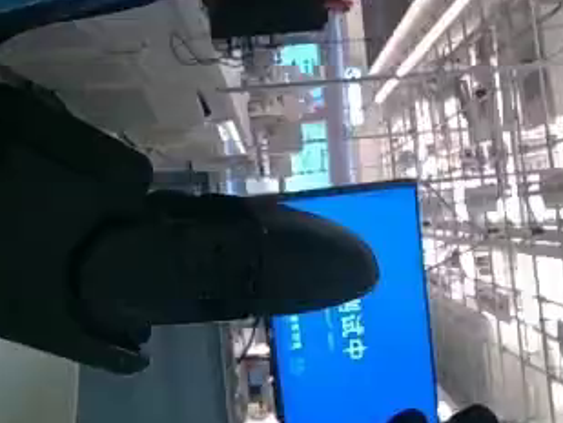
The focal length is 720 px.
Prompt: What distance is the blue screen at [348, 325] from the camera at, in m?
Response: The camera is 1.45 m from the blue screen at [348, 325].

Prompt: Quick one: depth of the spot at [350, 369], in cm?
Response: Depth: 145 cm.

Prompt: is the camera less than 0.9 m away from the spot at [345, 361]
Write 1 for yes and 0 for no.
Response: 0

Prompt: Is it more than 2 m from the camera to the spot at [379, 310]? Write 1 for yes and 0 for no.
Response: 0

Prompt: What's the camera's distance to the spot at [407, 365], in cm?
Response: The depth is 146 cm.

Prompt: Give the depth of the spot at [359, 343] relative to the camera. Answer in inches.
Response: Maybe 57 in.

